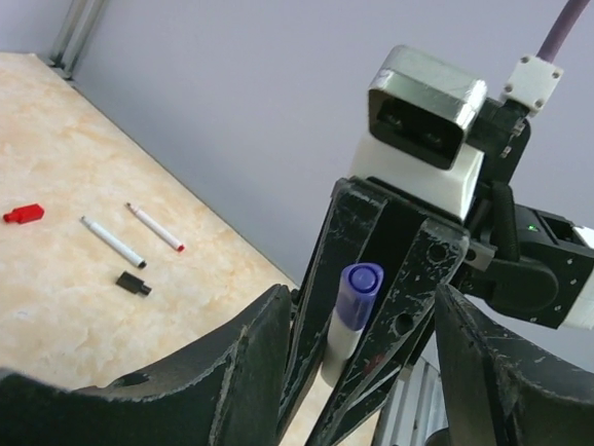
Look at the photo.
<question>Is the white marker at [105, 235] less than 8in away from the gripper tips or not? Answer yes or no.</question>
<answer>No</answer>
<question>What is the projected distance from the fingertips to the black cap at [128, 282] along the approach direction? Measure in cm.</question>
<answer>That'd be 17.8cm.</answer>
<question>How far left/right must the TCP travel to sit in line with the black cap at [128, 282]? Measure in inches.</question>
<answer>Probably 9.5in left.</answer>
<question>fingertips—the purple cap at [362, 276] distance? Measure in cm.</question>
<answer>Close to 0.8cm.</answer>
